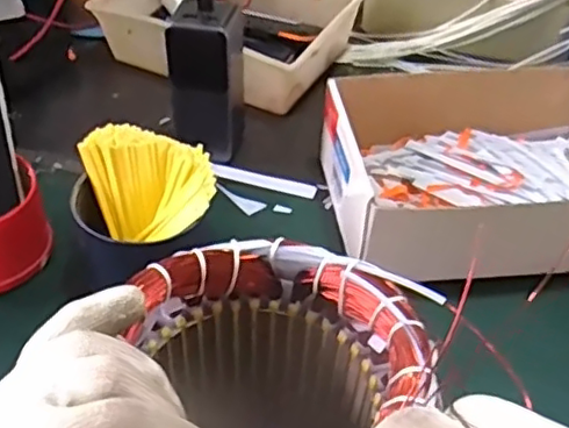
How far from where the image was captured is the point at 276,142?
0.690 m

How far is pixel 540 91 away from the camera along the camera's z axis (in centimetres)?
64.8

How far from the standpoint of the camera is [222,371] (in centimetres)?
34.6

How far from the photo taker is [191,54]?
577 mm

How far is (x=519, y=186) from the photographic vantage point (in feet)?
1.931

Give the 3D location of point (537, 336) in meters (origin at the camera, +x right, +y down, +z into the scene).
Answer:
(0.183, 0.091, 0.511)

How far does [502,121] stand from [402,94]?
0.344 feet

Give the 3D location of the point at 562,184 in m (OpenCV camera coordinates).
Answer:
(0.231, -0.022, 0.603)

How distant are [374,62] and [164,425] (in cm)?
61.4

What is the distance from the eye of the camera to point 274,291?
32.5 cm

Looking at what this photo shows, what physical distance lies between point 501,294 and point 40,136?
0.443 m

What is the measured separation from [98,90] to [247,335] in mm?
474

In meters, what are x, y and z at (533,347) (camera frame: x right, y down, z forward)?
(0.179, 0.097, 0.505)

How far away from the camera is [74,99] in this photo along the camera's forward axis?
71.7 cm

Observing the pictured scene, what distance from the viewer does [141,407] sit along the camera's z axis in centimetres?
21.8

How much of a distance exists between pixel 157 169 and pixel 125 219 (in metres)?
0.043

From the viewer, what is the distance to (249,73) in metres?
0.664
